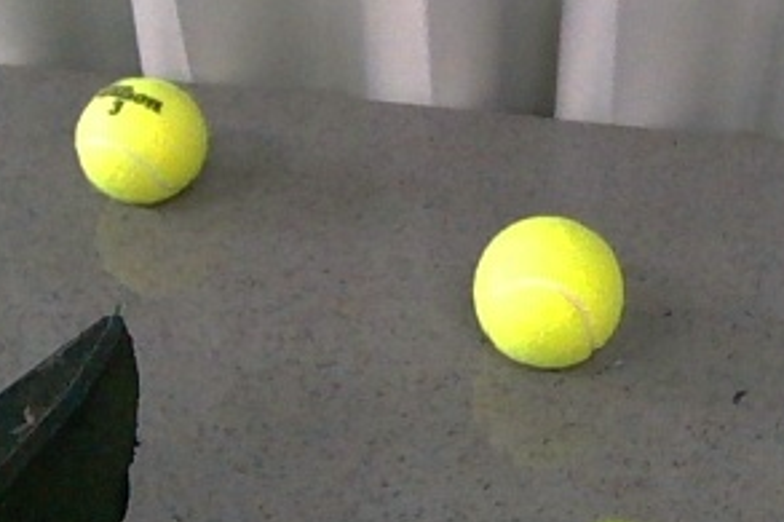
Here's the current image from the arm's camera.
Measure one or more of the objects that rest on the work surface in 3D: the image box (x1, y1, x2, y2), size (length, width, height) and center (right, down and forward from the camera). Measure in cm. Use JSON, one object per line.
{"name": "yellow tennis ball", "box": [474, 217, 623, 369], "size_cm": [6.1, 3.7, 6.2], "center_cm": [6.9, 2.3, 47.4]}

